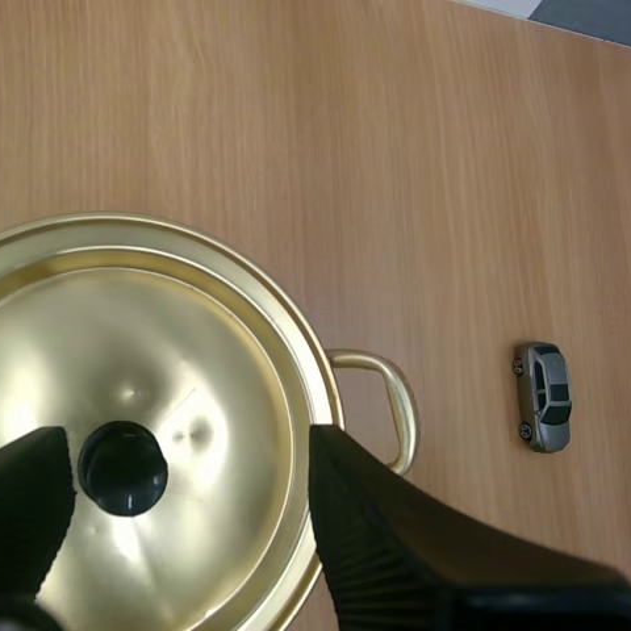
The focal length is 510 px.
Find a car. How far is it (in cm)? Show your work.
Position in the image: (540, 367)
Opposite edges: (538, 341), (549, 452)
Size in pixels = sqrt((549 - 538)^2 + (452 - 341)^2) = 112 px
Physical size ≈ 6.7 cm
Distance = focal length * physical size / size in pixels = 510 * 6.7 / 112 = 30.5 cm
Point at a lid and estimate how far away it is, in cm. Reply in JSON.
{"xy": [128, 331], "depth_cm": 17.8}
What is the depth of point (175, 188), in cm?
26.7
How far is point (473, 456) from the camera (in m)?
0.301
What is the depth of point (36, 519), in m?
0.101
